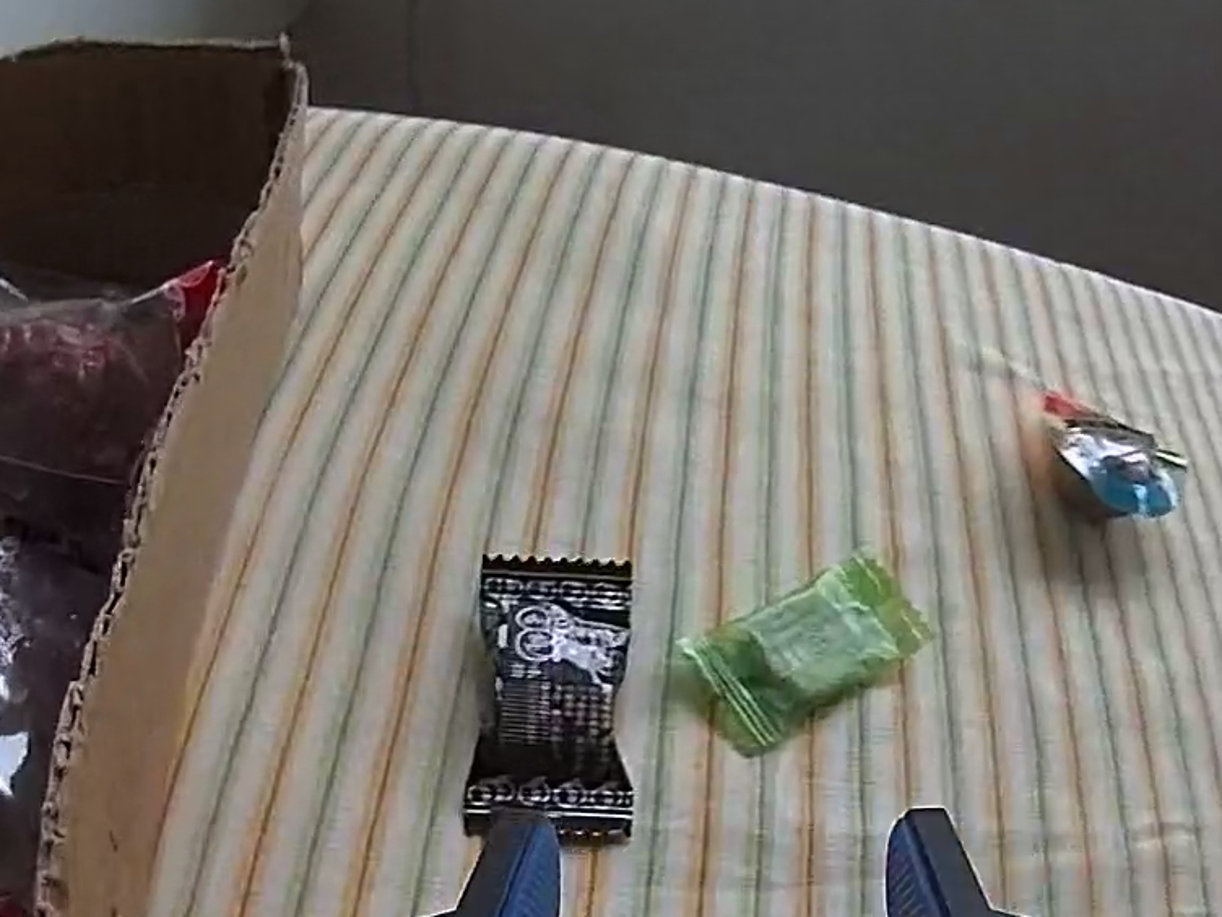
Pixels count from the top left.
Is a rightward move in the image the correct choice for getting from the green-wrapped yellow snack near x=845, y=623 to the black packet near x=558, y=623? -> no
A curtain drawn across the picture starting from the right side would cover which first, the green-wrapped yellow snack or the black packet near x=558, y=623? -> the green-wrapped yellow snack
